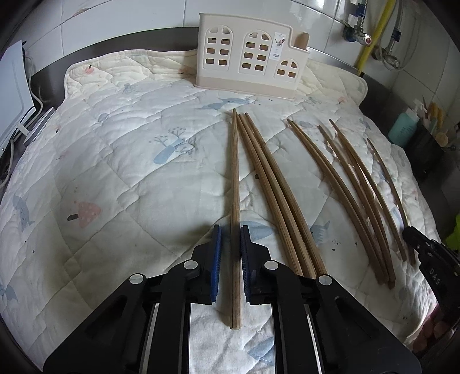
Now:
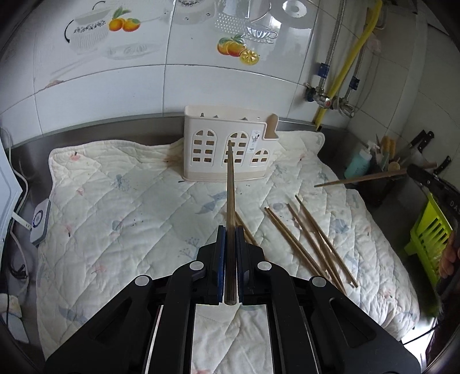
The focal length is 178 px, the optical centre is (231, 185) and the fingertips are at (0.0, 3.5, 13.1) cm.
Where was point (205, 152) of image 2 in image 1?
[220, 53]
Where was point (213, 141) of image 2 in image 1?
[229, 40]
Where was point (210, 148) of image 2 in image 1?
[225, 48]
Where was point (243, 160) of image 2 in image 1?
[266, 68]
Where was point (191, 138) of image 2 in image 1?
[204, 36]
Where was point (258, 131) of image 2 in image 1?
[283, 35]
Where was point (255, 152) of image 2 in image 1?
[281, 62]
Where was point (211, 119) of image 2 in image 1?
[227, 16]
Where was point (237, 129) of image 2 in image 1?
[257, 27]
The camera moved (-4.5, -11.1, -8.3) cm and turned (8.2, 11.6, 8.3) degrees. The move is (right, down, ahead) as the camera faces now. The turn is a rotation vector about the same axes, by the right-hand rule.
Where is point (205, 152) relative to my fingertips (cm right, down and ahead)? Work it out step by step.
Match in image 1: (220, 53)
Lens distortion: too large to triangulate
Depth ≈ 32.8 cm
Right of the camera ≈ -5.0 cm
Down from the camera ≈ -6.2 cm
Offset = (right, down, depth) - fingertips = (-5.0, -6.2, 32.8) - (0.0, 3.5, 13.1) = (-5.0, -9.7, 19.7) cm
If I closed now, would that point be between the fingertips? no
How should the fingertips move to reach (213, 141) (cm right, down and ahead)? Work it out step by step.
Match in image 1: (229, 40)
Lens distortion: too large to triangulate
Depth ≈ 31.4 cm
Right of the camera ≈ -3.3 cm
Down from the camera ≈ -8.0 cm
Offset = (right, down, depth) - fingertips = (-3.3, -8.0, 31.4) - (0.0, 3.5, 13.1) = (-3.3, -11.5, 18.3) cm
If I closed now, would that point be between the fingertips? no
